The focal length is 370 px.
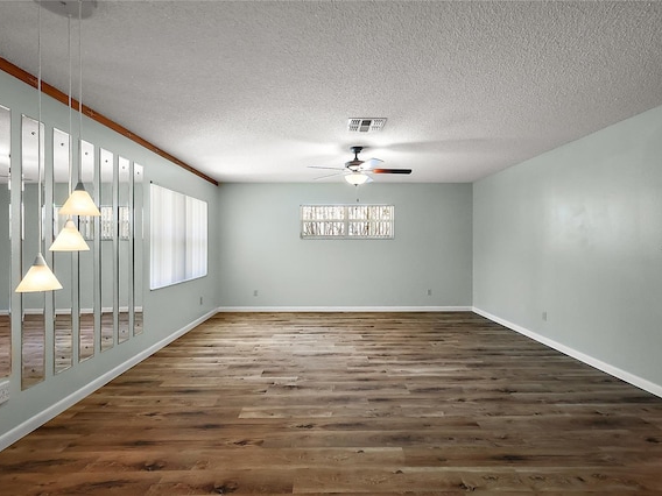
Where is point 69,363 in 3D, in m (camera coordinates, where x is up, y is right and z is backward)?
(-0.97, -2.18, -3.02)

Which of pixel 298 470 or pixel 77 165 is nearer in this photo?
pixel 298 470

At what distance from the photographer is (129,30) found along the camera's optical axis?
81.4 inches

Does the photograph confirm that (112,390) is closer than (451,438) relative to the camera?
No

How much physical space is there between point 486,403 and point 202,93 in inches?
136

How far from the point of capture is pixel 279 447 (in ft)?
7.93

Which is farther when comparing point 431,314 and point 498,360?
point 431,314

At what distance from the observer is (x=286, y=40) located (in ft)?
7.10

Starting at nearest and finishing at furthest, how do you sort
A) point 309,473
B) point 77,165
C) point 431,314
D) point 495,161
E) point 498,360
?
point 309,473, point 77,165, point 498,360, point 495,161, point 431,314

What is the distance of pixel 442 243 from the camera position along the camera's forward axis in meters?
7.37

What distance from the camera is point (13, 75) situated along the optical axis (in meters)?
2.47

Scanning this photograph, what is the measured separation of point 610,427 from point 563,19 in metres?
2.76

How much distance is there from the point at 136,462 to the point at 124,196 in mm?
2662

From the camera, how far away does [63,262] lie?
2.98 metres

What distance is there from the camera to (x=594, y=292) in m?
4.08

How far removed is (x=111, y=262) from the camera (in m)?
3.61

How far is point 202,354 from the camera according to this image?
4.46m

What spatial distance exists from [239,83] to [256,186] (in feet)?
15.1

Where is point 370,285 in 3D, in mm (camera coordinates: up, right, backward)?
(-760, 777, -7332)

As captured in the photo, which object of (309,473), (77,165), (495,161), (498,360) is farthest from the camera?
(495,161)

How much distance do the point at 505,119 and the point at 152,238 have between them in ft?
13.7

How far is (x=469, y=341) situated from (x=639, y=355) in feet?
6.21

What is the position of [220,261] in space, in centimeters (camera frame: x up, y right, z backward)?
(-27, -220, -726)
